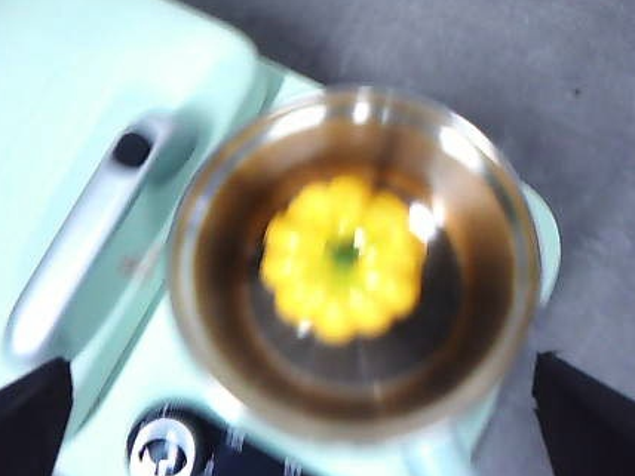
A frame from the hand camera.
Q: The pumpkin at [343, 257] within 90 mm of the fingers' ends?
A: no
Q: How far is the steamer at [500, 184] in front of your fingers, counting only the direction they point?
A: Only counting the approach direction, the steamer at [500, 184] is forward of the fingertip plane by 0.147 m.
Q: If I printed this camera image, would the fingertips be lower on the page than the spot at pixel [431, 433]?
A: No.
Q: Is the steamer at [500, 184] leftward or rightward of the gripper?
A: To center on the steamer at [500, 184], the arm must translate right.
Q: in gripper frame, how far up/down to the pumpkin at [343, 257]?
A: In the gripper's frame, the vertical correction needed to align with the pumpkin at [343, 257] is 0.056 m down.
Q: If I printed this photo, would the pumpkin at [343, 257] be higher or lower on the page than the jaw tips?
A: In the photo, the pumpkin at [343, 257] appears higher than the jaw tips.
